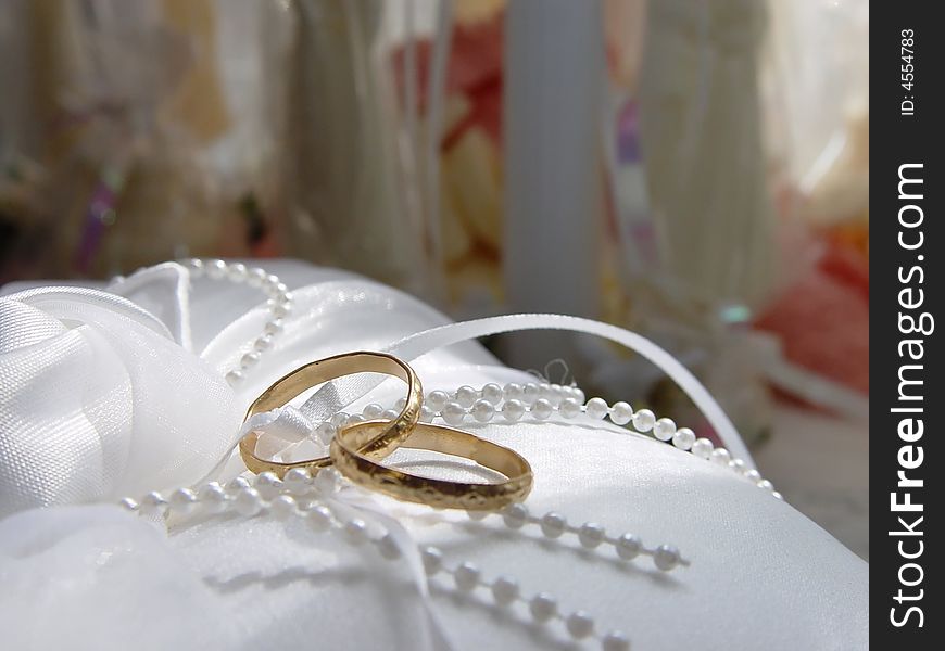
### Is it the case that point x=20, y=496 is closer to the camera than point x=229, y=357?
Yes

### what is distance of point x=312, y=515 to the camera
Answer in centimeters.
The depth is 15.1 cm.

### Range to the standing gold ring at x=428, y=486 in centimeters?
I'd estimate 14.8 cm.

